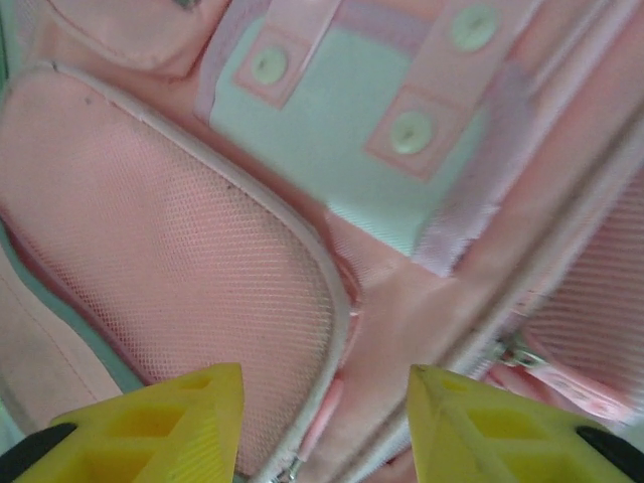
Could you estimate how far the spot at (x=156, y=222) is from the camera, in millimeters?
167
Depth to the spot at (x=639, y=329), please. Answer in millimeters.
106
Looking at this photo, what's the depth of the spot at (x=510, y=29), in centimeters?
10.8
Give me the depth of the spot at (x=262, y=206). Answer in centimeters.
14.1
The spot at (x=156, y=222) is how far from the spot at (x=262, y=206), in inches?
2.2
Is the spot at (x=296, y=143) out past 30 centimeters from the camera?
no
